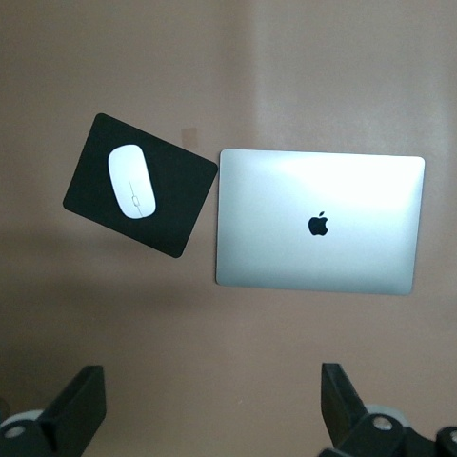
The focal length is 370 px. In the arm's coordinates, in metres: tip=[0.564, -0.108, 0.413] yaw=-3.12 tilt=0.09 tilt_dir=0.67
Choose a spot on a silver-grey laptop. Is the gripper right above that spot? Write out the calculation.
Silver-grey laptop: pixel (320, 222)
Spot straight below the gripper: (250, 235)
Offset right in the picture ≈ 0.106 m
Offset up in the picture ≈ 0.020 m
Picture right, in the arm's axes = (cos(yaw), sin(yaw)) = (cos(-3.12), sin(-3.12)) = (-1.000, -0.022)
Picture up, in the arm's axes = (-sin(yaw), cos(yaw)) = (0.022, -1.000)
Move = offset right × picture right + offset up × picture up = 0.106 × (-1.000, -0.022) + 0.020 × (0.022, -1.000) = (-0.106, -0.022) m
Target = tip + move = (0.564, -0.108) + (-0.106, -0.022) = (0.458, -0.130) m
Distance to move = √((-0.106)² + (-0.022)²) = 0.108 m
Lined up (within 0.02 m)? 0.108 ≥ 0.02, so no
